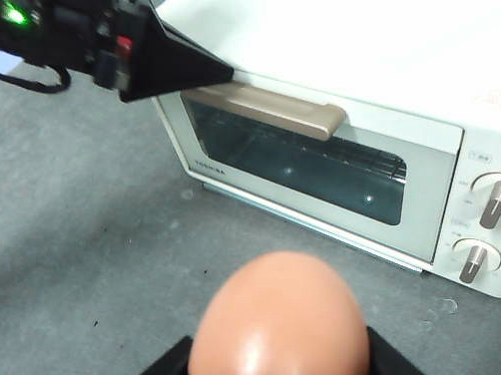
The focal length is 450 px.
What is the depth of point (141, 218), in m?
0.540
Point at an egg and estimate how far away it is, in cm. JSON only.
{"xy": [279, 363], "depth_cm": 8.6}
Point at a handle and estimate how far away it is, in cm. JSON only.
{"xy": [301, 117], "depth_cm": 31.7}
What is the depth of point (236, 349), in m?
0.088
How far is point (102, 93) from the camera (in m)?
0.700
